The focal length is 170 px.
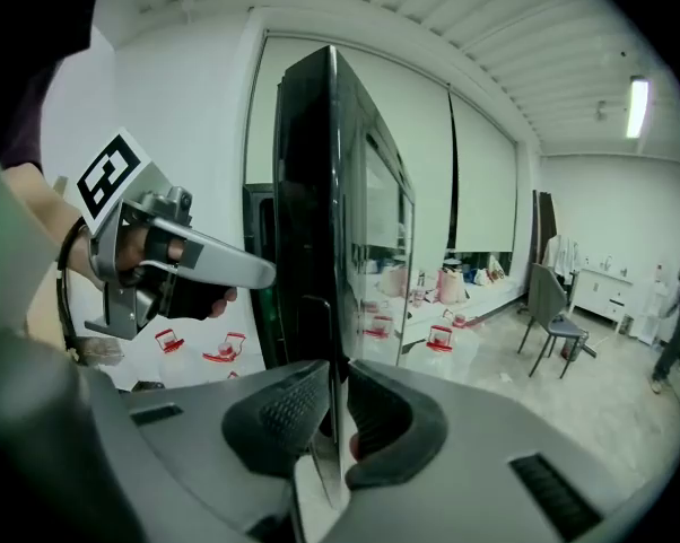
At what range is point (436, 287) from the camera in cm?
131.0

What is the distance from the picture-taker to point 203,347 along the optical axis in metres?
0.69

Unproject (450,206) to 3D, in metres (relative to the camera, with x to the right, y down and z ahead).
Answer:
(1.055, -0.630, 1.417)

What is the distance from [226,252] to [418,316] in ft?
4.43

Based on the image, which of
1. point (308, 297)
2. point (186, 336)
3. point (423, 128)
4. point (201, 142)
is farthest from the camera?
point (423, 128)

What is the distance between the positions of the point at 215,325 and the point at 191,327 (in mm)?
142

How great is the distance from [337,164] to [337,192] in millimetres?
16

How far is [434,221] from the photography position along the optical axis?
138.7cm

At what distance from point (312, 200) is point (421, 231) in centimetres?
149.1

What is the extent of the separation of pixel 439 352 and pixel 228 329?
3.490ft

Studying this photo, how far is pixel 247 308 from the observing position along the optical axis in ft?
2.74

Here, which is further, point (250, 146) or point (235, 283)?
point (250, 146)

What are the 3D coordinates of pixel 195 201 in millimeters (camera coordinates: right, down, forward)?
(-671, -329, 623)

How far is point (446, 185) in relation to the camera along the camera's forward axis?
134.3 centimetres

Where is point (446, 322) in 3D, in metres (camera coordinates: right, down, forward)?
(0.597, 0.283, 0.844)

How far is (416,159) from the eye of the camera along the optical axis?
116.8 cm

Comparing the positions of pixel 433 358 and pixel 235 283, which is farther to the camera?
pixel 433 358

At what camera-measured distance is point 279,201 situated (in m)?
0.09

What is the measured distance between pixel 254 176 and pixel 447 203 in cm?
160.2

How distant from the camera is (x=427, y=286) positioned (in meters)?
1.33

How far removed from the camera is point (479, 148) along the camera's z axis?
4.422 ft

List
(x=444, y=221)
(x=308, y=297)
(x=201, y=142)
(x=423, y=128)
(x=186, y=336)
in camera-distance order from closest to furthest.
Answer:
(x=308, y=297), (x=201, y=142), (x=186, y=336), (x=423, y=128), (x=444, y=221)
